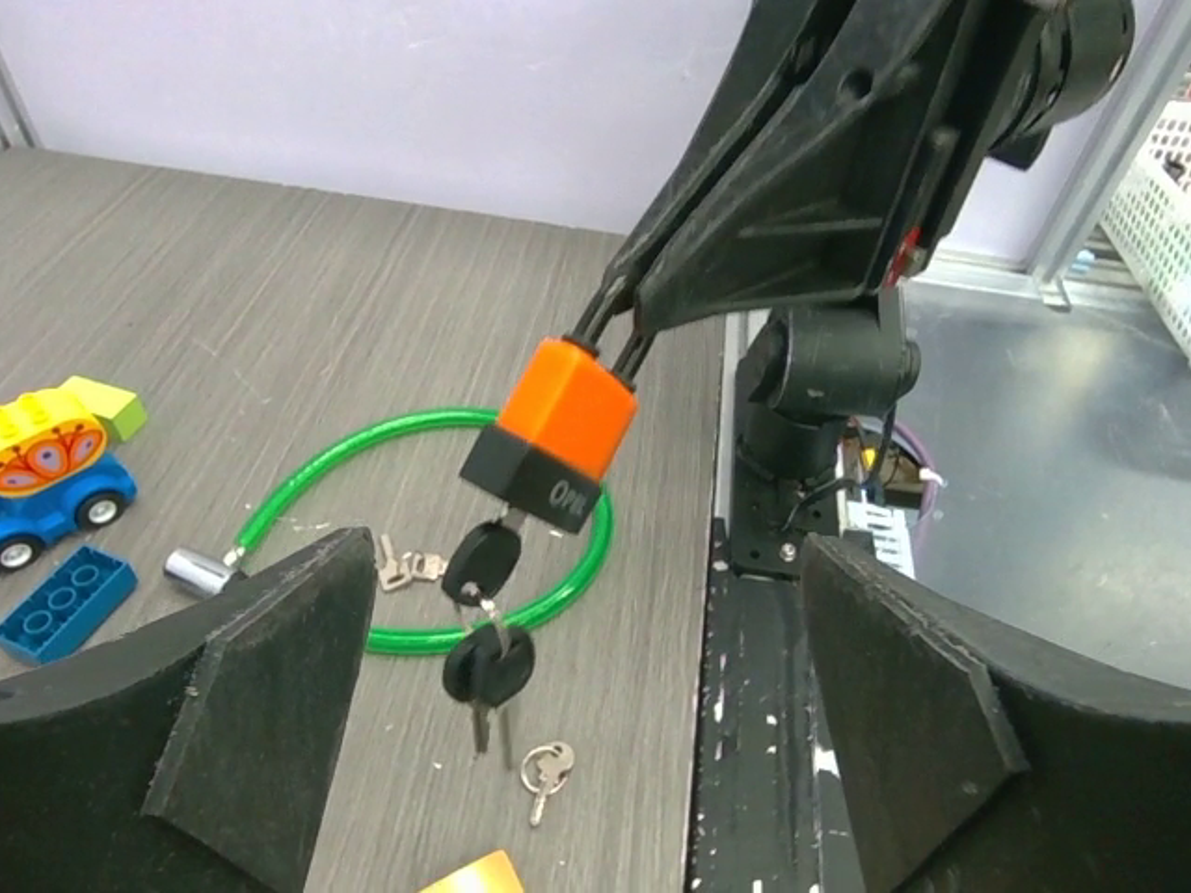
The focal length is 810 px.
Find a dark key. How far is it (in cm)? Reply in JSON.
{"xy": [486, 557], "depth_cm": 21.0}
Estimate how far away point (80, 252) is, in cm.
66.8
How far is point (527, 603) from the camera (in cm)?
46.4
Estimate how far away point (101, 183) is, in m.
0.745
